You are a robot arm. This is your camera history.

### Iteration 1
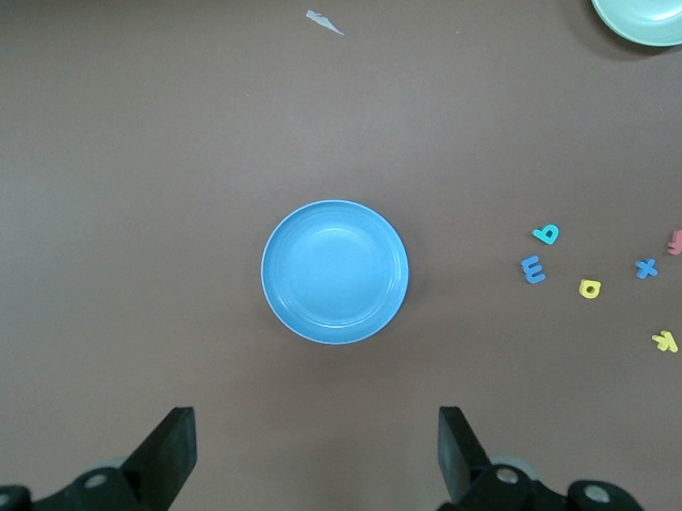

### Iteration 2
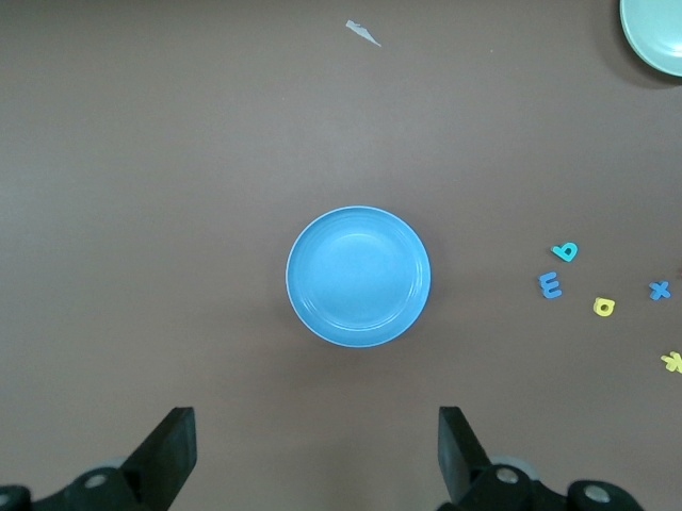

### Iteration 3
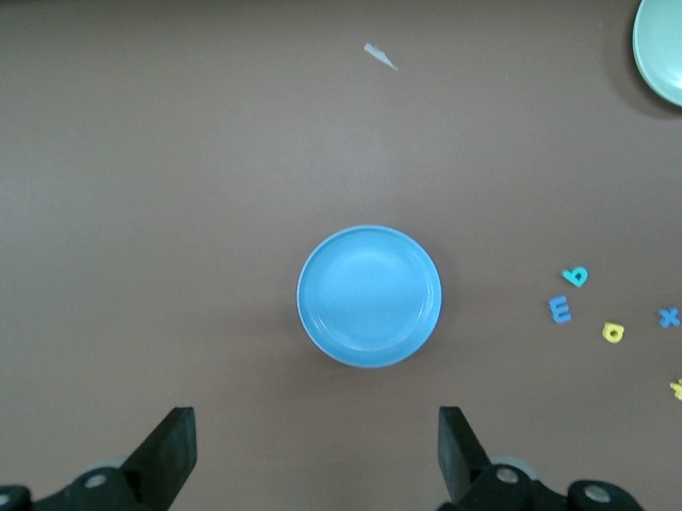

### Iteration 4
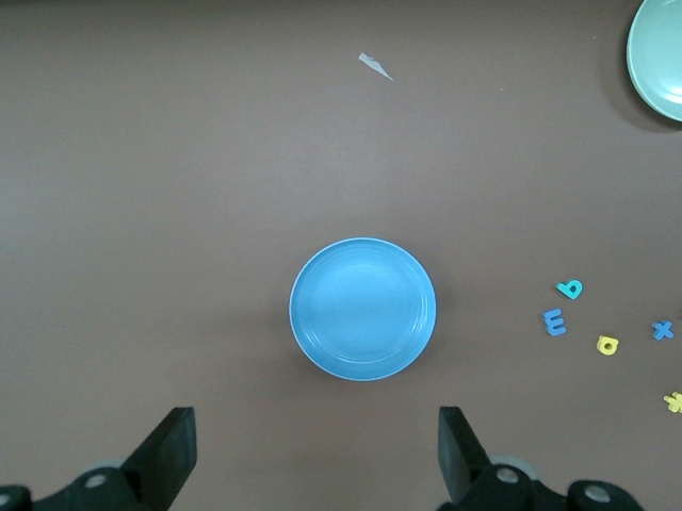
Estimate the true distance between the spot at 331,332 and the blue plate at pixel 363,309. 5.4 cm.
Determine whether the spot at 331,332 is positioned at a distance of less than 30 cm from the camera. Nope.
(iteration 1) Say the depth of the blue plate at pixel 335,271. 57.4 cm.
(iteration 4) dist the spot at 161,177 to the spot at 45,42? 23.1 cm.
